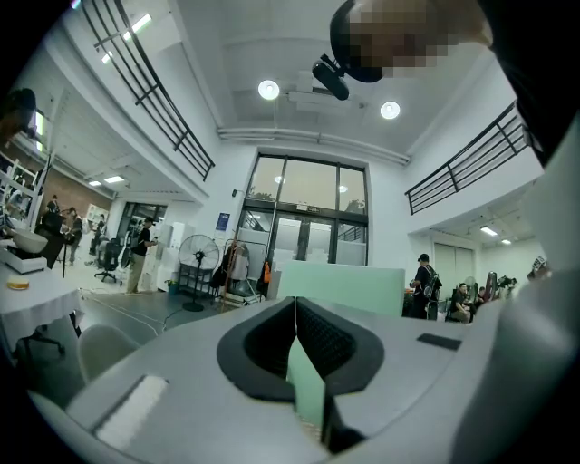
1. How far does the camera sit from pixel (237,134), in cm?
344.8 centimetres.
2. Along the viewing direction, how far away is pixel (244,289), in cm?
307.9 centimetres.
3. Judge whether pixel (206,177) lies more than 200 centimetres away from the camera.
Yes.
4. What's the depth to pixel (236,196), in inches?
128.2 inches.
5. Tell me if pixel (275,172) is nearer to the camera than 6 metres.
Yes.
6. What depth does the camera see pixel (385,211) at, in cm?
321.3 centimetres.
